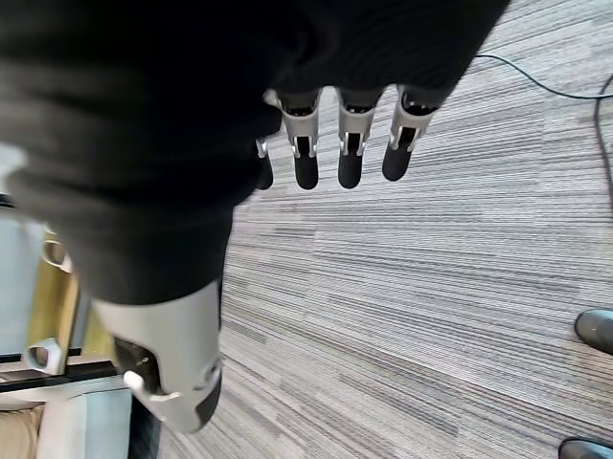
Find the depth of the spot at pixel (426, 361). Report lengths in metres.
0.618 m

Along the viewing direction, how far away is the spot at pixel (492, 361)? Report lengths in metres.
0.541 m

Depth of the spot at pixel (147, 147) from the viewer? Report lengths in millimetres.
49 mm

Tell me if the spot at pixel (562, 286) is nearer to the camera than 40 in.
yes

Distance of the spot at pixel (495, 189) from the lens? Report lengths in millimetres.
577 mm

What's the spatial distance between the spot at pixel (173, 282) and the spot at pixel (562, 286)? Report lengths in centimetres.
63.9 cm

